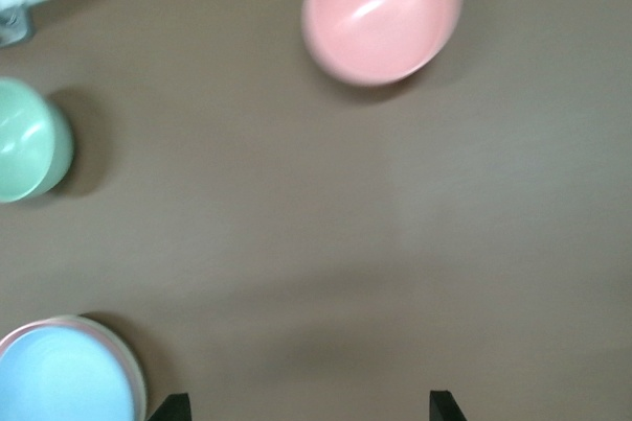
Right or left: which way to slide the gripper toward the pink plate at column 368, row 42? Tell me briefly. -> Should be right.
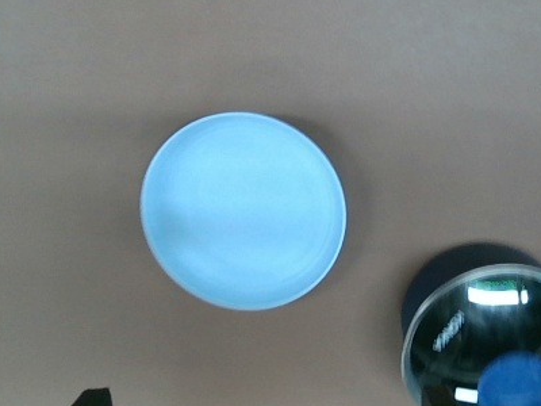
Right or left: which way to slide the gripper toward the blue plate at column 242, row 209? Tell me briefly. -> Should be left.
